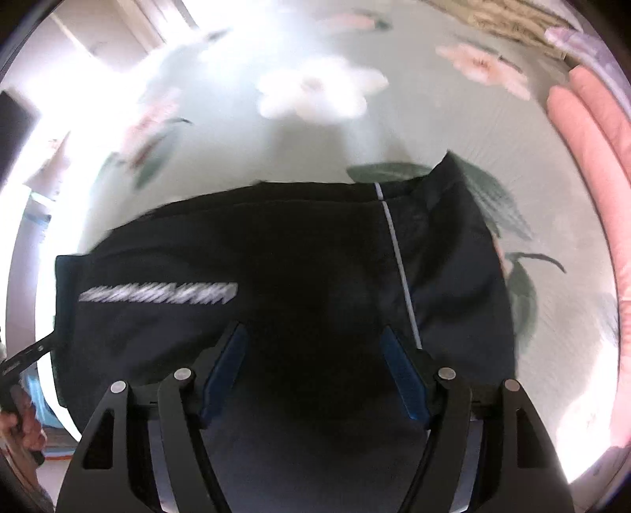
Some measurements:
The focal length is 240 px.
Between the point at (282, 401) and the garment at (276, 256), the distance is 4 inches.
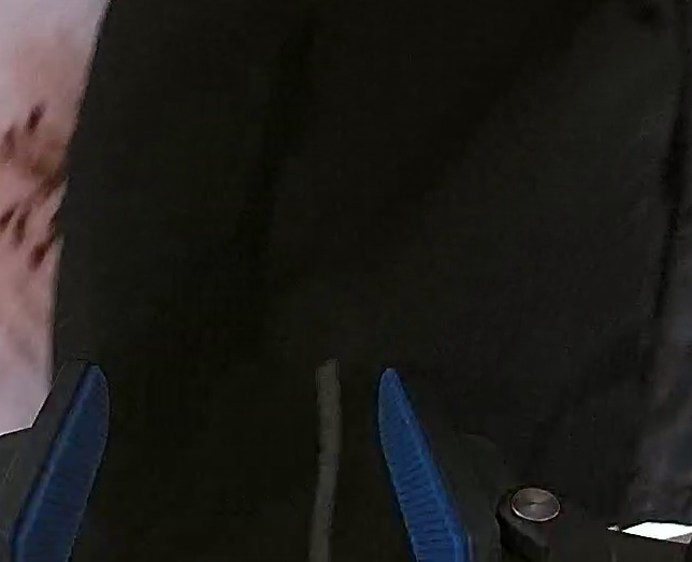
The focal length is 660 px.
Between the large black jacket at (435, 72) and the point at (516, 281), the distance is 3 inches.
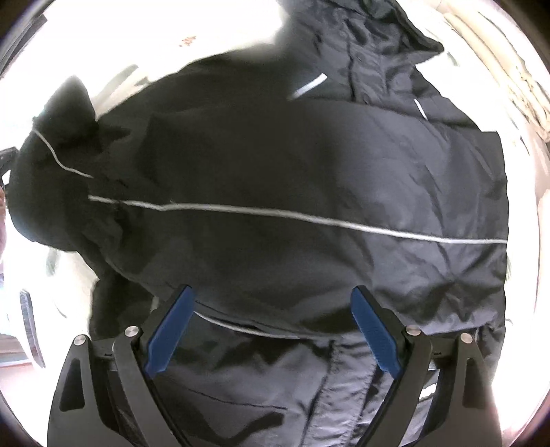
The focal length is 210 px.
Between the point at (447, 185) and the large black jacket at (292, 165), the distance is 6 inches.
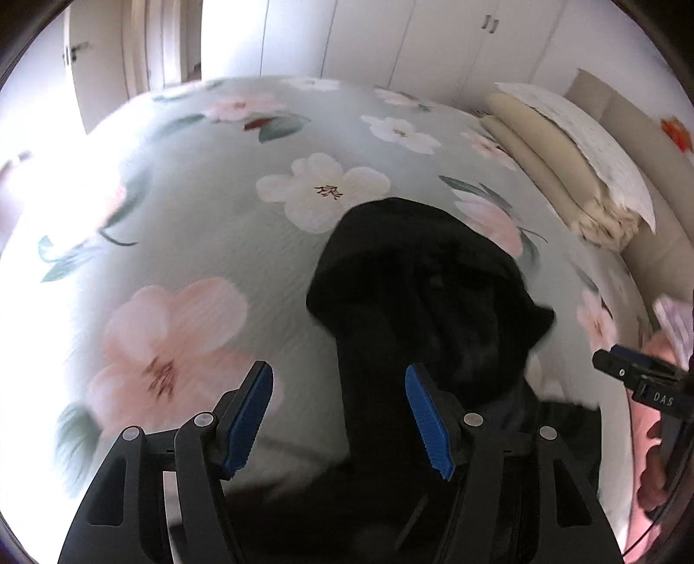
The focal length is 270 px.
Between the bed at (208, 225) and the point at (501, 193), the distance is 22 inches.
